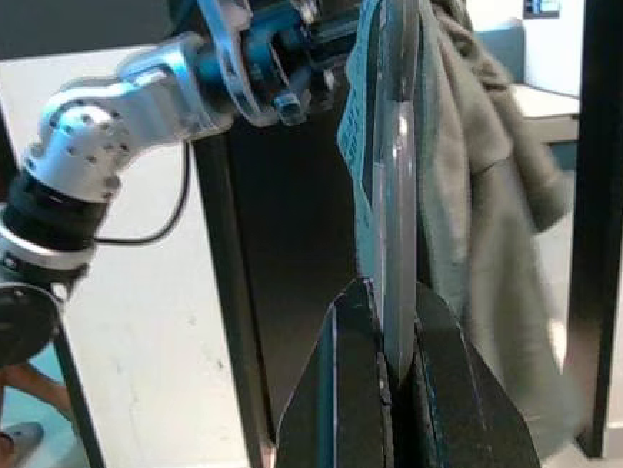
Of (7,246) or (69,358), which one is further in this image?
(69,358)

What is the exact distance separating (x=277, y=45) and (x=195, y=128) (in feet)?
0.254

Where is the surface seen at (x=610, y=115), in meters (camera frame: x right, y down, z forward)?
(0.516, -0.205, 0.972)

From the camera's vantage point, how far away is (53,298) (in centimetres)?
38.6

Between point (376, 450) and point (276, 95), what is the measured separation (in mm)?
273

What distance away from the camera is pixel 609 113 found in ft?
3.195

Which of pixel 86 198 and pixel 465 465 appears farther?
pixel 86 198

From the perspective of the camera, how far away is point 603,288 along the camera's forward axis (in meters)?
1.044

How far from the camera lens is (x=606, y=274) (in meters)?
1.035

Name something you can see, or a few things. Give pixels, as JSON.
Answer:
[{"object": "garment", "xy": [477, 196]}]

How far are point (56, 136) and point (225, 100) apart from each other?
10.3 centimetres

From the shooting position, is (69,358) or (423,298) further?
(69,358)

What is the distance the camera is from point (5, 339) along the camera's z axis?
1.242 feet

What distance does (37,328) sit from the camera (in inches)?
15.20

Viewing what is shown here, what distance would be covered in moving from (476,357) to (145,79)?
0.307 m

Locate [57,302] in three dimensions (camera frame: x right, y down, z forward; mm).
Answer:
(-168, 45, 392)

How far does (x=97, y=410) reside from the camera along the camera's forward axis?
1192 mm

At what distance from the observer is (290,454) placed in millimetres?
67
